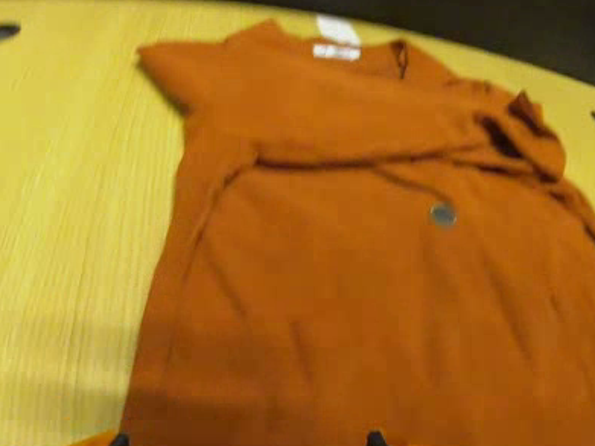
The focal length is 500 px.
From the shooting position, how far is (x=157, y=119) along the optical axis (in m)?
0.346

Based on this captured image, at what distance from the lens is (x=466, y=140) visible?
1.271 ft

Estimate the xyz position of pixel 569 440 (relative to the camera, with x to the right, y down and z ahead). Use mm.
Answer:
(161, 138, 223)

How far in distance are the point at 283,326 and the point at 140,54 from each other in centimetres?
29.7

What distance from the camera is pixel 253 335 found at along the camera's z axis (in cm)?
23.0

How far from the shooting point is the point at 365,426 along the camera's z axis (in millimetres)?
207

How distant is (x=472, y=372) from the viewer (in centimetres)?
24.2

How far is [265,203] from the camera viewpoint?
296mm

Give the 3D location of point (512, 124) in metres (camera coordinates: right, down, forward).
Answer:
(0.198, -0.105, 0.411)

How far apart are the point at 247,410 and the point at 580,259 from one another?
289mm

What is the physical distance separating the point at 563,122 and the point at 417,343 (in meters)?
0.468

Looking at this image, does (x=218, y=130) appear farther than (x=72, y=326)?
Yes

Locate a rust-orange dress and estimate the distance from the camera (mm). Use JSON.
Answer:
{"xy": [388, 329], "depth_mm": 251}

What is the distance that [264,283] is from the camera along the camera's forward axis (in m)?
0.253

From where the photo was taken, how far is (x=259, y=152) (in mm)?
320

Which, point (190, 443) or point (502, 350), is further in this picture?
point (502, 350)

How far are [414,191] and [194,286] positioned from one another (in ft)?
0.586

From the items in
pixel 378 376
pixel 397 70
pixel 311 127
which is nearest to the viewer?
pixel 378 376
